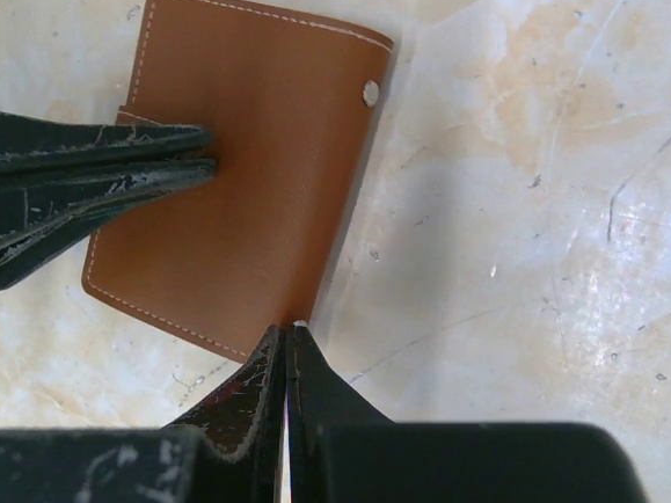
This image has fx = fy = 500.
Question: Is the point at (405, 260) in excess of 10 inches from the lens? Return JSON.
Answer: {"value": false}

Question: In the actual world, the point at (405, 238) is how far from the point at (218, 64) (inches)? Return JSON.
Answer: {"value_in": 3.1}

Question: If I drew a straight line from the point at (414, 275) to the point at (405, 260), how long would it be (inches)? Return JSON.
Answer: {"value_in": 0.2}

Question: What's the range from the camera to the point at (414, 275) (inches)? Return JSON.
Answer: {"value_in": 6.2}

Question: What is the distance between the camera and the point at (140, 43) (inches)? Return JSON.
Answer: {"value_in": 6.4}

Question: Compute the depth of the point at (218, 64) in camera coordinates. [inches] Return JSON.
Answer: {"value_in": 6.0}

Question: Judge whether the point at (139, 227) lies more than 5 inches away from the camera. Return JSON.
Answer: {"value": true}

